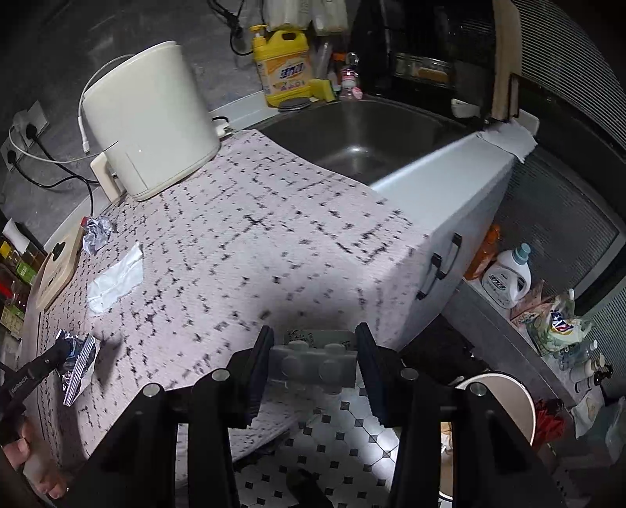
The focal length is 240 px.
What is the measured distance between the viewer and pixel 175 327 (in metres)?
0.195

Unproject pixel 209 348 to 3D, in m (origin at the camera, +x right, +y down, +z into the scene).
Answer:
(-0.086, 0.067, 0.179)

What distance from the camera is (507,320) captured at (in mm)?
630

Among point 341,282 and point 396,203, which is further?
point 396,203

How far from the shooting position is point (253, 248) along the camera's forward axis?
0.234 metres

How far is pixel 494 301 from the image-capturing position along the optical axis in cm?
67.2

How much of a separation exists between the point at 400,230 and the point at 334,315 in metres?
0.103

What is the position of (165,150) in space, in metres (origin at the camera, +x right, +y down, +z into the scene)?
(-0.237, -0.188, 0.298)

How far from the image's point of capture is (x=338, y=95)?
489 mm

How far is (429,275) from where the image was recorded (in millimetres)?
354

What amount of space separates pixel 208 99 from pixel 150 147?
0.970ft

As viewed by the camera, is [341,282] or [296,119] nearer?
[341,282]

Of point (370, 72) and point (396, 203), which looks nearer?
point (396, 203)

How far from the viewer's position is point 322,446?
81.1 centimetres

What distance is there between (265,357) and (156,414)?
5.2 cm

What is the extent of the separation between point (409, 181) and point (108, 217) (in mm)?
576

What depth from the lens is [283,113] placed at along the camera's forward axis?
473 millimetres
